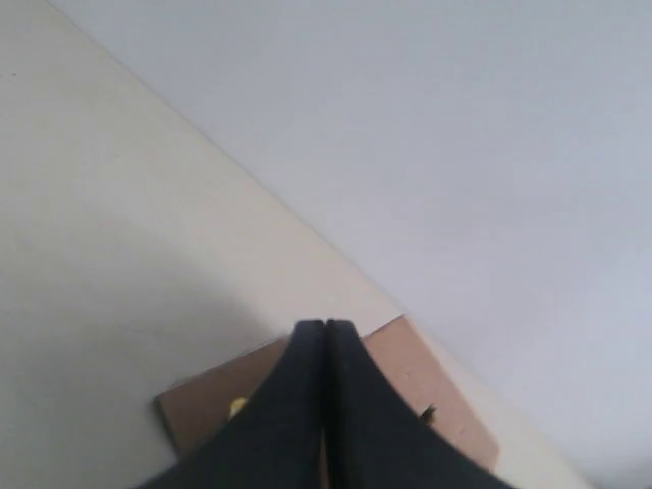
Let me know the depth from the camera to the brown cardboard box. 14 in.
